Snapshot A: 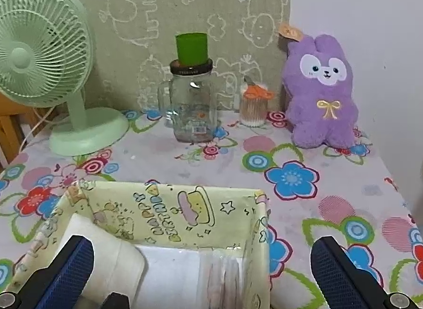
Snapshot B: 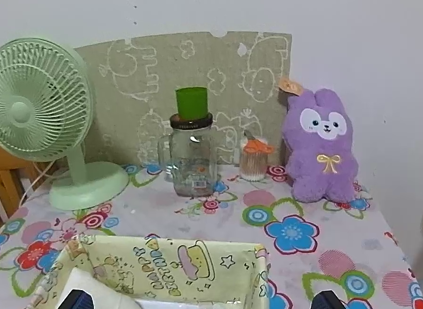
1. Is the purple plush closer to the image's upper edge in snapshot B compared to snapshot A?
No
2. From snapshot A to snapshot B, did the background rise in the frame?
No
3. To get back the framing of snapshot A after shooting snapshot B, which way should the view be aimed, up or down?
Down
